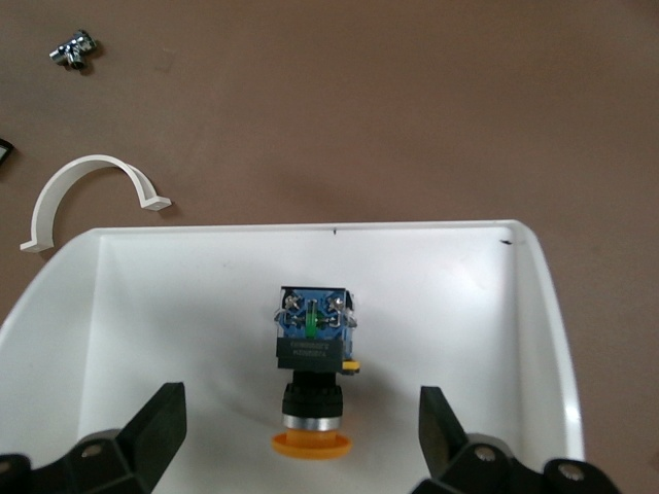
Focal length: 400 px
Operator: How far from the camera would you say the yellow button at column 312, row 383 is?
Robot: 19.2 cm
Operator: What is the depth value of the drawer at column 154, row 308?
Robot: 24.6 cm
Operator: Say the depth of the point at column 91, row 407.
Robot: 24.5 cm
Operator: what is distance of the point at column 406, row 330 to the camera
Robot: 21.1 cm
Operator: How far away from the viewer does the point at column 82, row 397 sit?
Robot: 24.7 cm
